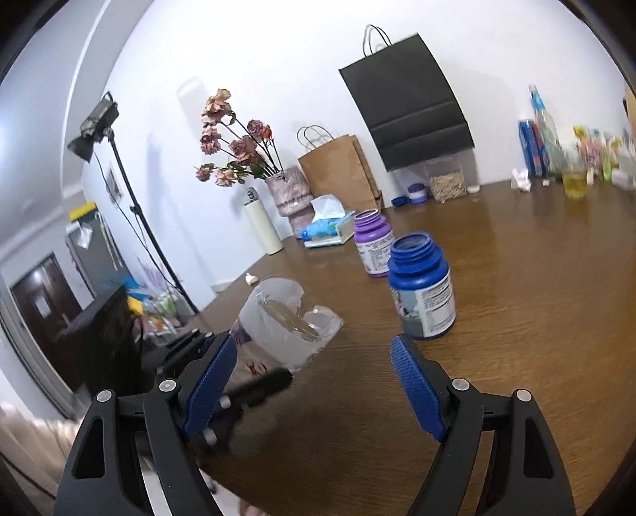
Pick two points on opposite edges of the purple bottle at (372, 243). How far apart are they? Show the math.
True size ≈ 6.0 cm
Opposite edges: (357, 249), (394, 237)
Apparent size = sqrt((394 - 357)^2 + (249 - 237)^2) = 39 px
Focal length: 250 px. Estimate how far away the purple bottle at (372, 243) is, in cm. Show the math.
Depth = focal length * true size / apparent size = 250 * 6.0 / 39 = 38.5 cm
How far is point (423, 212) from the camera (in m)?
0.556
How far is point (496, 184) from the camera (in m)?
0.515
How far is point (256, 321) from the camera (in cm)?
17.7
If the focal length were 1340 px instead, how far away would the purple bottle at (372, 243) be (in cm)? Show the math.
Depth = focal length * true size / apparent size = 1340 * 6.0 / 39 = 206.2 cm
